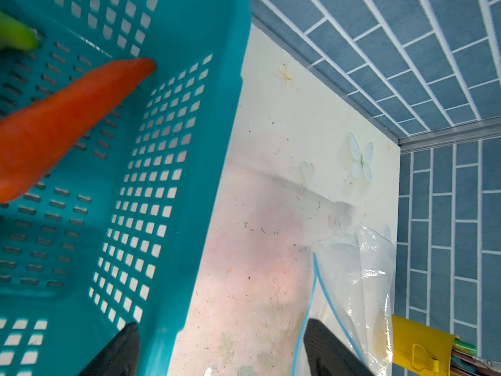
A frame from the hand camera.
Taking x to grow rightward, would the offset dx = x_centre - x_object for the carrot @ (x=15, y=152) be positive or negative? Positive
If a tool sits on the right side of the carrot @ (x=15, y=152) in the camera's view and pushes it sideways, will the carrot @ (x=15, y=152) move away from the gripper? Yes
